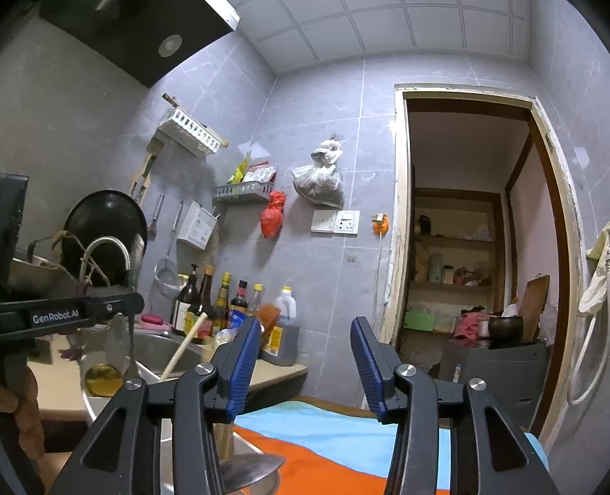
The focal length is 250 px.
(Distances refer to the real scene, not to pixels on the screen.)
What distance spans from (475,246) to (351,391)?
177.5 cm

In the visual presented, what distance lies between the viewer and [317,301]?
0.809m

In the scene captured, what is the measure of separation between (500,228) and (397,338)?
5.349 ft

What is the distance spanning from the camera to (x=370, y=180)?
856 mm

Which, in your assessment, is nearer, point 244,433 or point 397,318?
point 244,433

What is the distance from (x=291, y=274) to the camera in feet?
2.876

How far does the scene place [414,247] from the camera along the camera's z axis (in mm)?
1962

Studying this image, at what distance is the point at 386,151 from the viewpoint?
0.863 m

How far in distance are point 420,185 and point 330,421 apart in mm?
2091

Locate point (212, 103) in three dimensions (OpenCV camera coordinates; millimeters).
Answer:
(-424, -676, 950)

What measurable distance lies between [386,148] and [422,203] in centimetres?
140.7

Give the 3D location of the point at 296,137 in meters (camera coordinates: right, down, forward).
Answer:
(-0.040, -0.519, 1.079)

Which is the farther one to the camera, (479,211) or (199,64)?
(479,211)

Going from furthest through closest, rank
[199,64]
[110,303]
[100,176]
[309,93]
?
[309,93], [199,64], [100,176], [110,303]

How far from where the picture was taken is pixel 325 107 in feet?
3.489

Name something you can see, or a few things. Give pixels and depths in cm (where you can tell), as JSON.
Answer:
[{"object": "wooden handle", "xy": [184, 344]}, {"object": "doorway", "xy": [465, 232], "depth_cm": 182.4}]

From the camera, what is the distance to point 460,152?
5.396 feet

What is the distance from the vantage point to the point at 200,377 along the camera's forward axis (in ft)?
0.227
